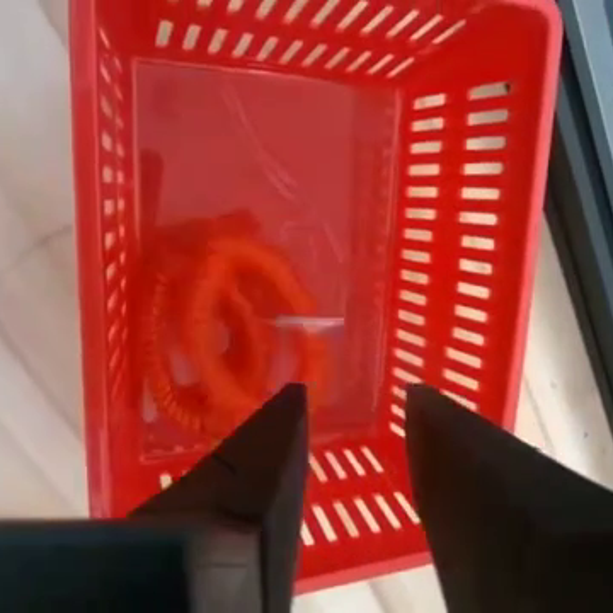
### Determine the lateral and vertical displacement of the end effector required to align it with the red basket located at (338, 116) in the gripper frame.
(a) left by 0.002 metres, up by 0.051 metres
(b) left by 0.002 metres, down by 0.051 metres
a

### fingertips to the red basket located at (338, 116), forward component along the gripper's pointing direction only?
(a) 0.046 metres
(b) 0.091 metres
b

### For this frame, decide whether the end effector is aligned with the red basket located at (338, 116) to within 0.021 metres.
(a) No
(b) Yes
a

